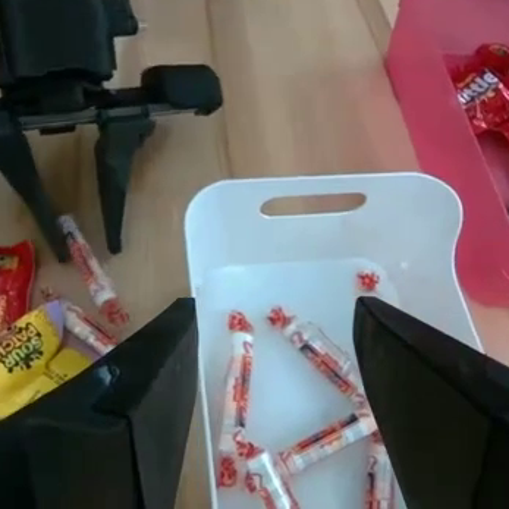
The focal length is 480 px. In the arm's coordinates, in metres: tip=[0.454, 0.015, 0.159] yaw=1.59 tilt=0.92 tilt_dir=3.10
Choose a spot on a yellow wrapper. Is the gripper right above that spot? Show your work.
Yellow wrapper: pixel (3, 364)
Where the gripper would land: (239, 438)
Error right in the image ≈ -0.113 m
Error up in the image ≈ 0.027 m
Image right, in the arm's axes = (cos(yaw), sin(yaw)) = (cos(1.59), sin(1.59)) = (-0.019, 1.000)
Image up, in the arm's axes = (-sin(yaw), cos(yaw)) = (-1.000, -0.019)
Move = error right × image right + error up × image up = -0.113 × (-0.019, 1.000) + 0.027 × (-1.000, -0.019) = (-0.025, -0.114) m
Goal = tip + move = (0.454, 0.015) + (-0.025, -0.114) = (0.429, -0.099) m
Distance to move = √((-0.025)² + (-0.114)²) = 0.117 m
Lined up (within 0.02 m)? 0.117 ≥ 0.02, so no
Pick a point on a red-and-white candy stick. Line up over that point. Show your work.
Red-and-white candy stick: pixel (97, 282)
Where the gripper would land: (239, 438)
Error right in the image ≈ -0.083 m
Error up in the image ≈ 0.084 m
Image right, in the arm's axes = (cos(yaw), sin(yaw)) = (cos(1.59), sin(1.59)) = (-0.019, 1.000)
Image up, in the arm's axes = (-sin(yaw), cos(yaw)) = (-1.000, -0.019)
Move = error right × image right + error up × image up = -0.083 × (-0.019, 1.000) + 0.084 × (-1.000, -0.019) = (-0.082, -0.085) m
Goal = tip + move = (0.454, 0.015) + (-0.082, -0.085) = (0.372, -0.070) m
Distance to move = √((-0.082)² + (-0.085)²) = 0.118 m
Already lined up (within 0.02 m)? 0.118 ≥ 0.02, so no
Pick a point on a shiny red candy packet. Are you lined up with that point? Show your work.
Shiny red candy packet: pixel (489, 103)
Where the gripper would land: (239, 438)
Error right in the image ≈ 0.190 m
Error up in the image ≈ 0.244 m
Image right, in the arm's axes = (cos(yaw), sin(yaw)) = (cos(1.59), sin(1.59)) = (-0.019, 1.000)
Image up, in the arm's axes = (-sin(yaw), cos(yaw)) = (-1.000, -0.019)
Move = error right × image right + error up × image up = 0.190 × (-0.019, 1.000) + 0.244 × (-1.000, -0.019) = (-0.248, 0.185) m
Goal = tip + move = (0.454, 0.015) + (-0.248, 0.185) = (0.206, 0.200) m
Distance to move = √((-0.248)² + 0.185²) = 0.309 m
Lined up (within 0.02 m)? 0.309 ≥ 0.02, so no
